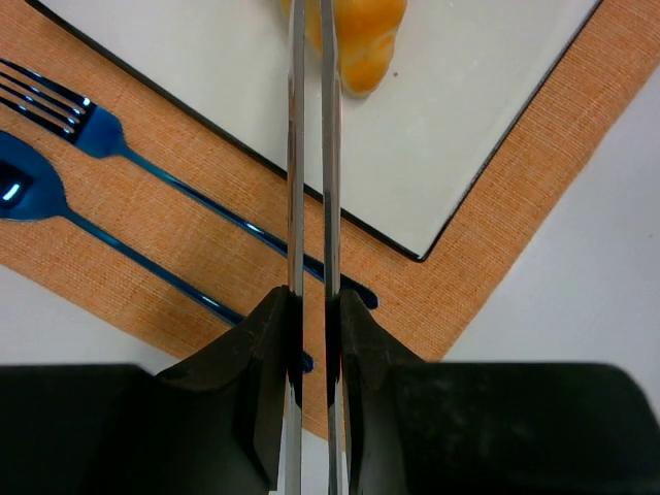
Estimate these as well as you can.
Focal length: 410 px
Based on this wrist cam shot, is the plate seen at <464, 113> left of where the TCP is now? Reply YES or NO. NO
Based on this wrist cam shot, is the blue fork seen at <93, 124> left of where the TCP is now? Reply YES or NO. YES
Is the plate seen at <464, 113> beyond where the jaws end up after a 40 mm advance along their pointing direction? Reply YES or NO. YES
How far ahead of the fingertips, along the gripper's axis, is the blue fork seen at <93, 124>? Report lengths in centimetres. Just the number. 9.0
